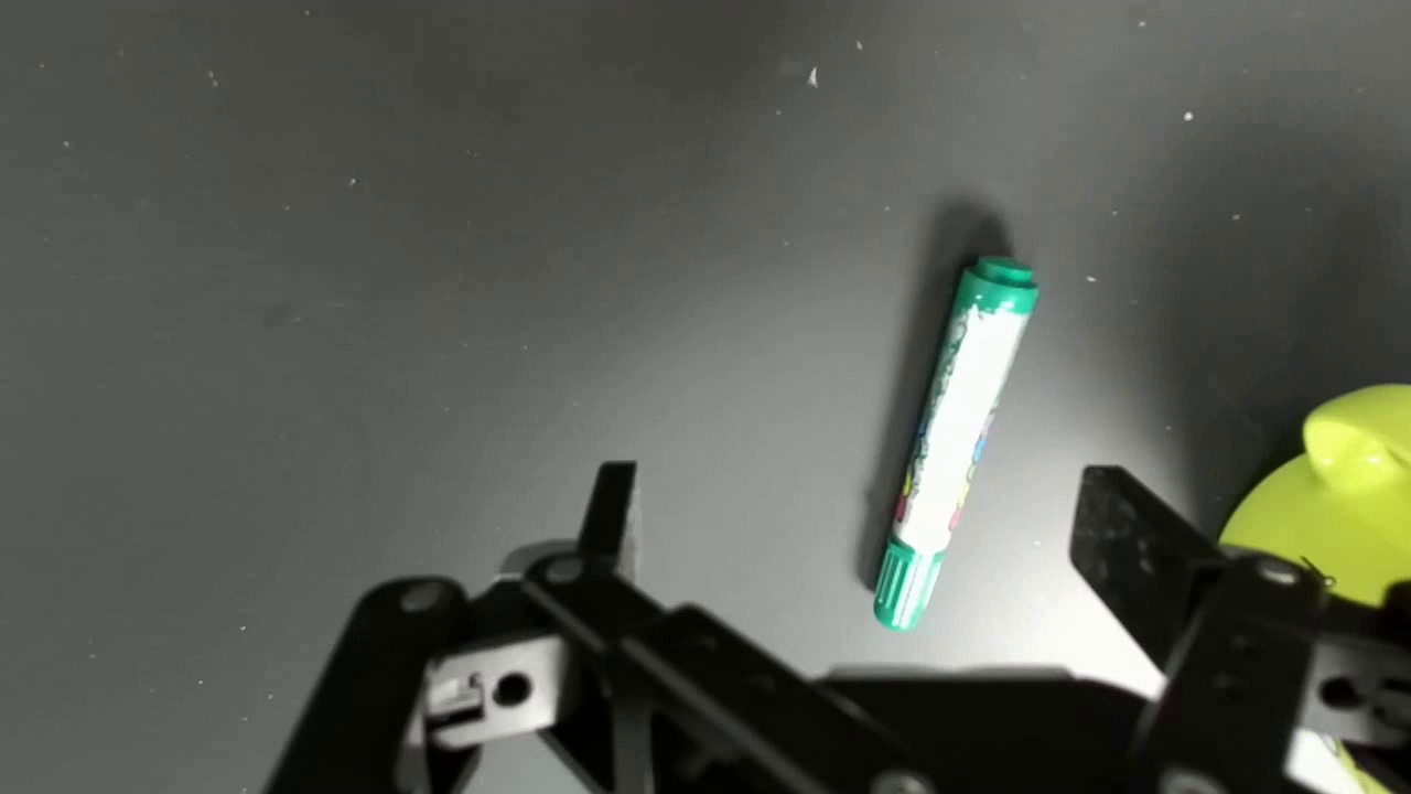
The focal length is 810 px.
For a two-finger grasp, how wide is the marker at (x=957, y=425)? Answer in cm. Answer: 1.9 cm.
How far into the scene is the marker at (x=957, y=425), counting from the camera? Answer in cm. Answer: 22.3 cm.
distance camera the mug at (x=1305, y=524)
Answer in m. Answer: 0.218 m.
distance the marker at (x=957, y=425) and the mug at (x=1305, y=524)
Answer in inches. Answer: 3.8 in.
